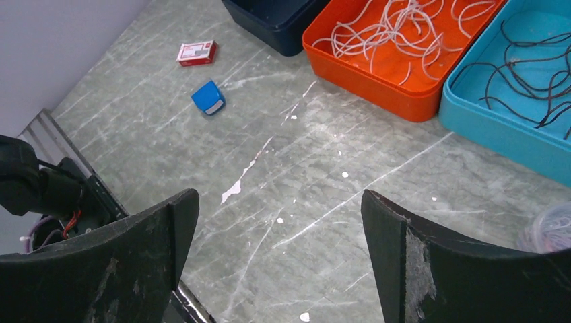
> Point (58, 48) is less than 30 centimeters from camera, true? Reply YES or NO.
NO
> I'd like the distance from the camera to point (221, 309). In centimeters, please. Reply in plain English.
Point (221, 309) is at a depth of 33.3 centimeters.
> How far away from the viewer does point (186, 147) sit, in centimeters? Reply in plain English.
Point (186, 147) has a depth from the camera of 44.9 centimeters.
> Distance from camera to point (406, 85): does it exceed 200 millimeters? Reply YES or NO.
YES
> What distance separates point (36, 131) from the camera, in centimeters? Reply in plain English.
Point (36, 131) has a depth from the camera of 61.1 centimeters.
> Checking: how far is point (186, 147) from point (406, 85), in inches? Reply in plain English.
The estimated distance from point (406, 85) to point (186, 147) is 12.8 inches.
